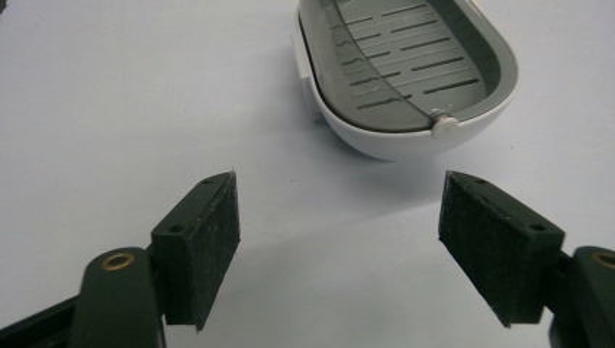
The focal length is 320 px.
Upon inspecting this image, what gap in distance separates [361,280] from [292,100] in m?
0.108

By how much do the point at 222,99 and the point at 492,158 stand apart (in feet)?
0.519

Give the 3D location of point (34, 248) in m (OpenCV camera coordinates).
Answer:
(-0.110, 0.030, 0.126)

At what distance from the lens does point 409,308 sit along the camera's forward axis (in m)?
0.129

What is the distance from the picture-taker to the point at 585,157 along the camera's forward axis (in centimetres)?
18.6

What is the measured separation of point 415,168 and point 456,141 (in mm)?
41

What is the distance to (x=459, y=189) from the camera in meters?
0.088

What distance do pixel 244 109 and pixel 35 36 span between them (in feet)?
0.467

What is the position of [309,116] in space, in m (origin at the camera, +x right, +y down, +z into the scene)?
(0.001, -0.033, 0.181)

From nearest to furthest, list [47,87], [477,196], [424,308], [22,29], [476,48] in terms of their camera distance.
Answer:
[477,196], [424,308], [476,48], [47,87], [22,29]

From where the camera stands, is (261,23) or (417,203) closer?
(417,203)

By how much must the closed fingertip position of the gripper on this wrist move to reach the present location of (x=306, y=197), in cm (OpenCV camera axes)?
(-1.0, 0.4, 3.8)

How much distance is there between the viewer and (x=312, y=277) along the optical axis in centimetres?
13.1

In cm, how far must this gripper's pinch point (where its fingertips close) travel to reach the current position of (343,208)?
3.9

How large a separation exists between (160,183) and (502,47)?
168 mm

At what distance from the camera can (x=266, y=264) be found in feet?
0.435

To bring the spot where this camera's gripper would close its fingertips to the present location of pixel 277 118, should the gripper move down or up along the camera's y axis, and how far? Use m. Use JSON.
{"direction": "up", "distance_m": 0.039}

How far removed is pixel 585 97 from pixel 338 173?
7.59 inches

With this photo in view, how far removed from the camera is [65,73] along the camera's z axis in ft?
0.591

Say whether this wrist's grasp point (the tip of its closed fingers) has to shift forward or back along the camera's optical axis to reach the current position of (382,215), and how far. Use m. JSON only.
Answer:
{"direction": "forward", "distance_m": 0.037}

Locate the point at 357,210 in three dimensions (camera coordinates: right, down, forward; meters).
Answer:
(0.024, 0.018, 0.151)

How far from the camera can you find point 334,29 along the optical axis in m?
0.183

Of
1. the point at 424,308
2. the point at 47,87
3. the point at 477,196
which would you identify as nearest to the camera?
the point at 477,196

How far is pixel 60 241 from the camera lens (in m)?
0.129

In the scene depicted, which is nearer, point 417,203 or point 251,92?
point 417,203

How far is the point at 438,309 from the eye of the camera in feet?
0.424

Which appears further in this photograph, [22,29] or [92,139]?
[22,29]
